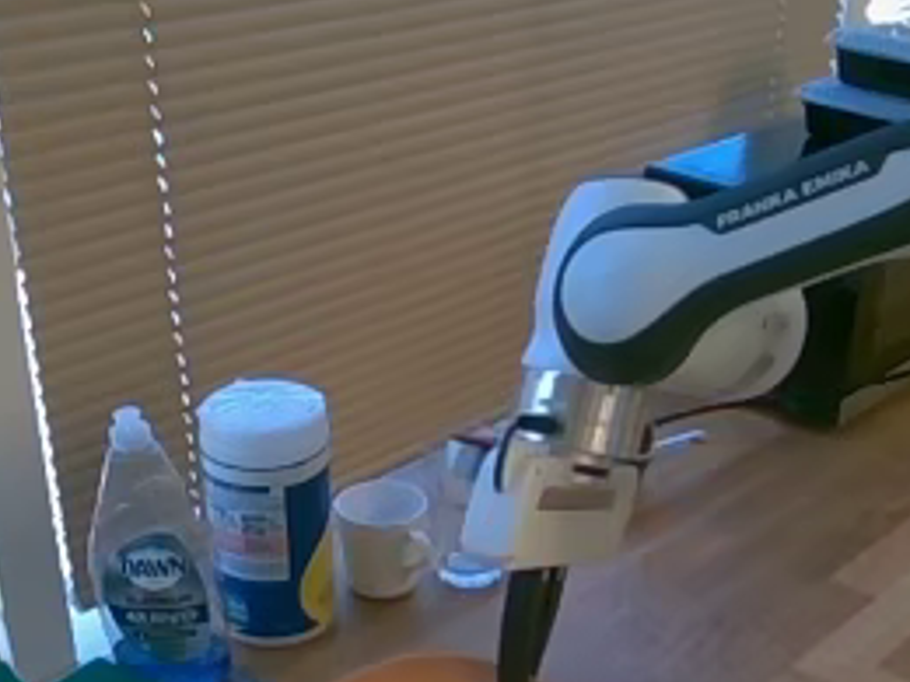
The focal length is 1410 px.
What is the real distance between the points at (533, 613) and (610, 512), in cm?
10.6
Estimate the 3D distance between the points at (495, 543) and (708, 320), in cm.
19.0
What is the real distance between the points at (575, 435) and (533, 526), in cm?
6.6
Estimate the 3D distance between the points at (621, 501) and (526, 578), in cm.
11.6
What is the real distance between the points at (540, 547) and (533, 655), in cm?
9.1
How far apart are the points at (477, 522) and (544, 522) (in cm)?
5.3
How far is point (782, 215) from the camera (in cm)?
72.3
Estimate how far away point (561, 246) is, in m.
0.889
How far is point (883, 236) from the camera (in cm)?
69.9
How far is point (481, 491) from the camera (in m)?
0.861
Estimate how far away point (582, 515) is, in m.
0.943
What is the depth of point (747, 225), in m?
0.732
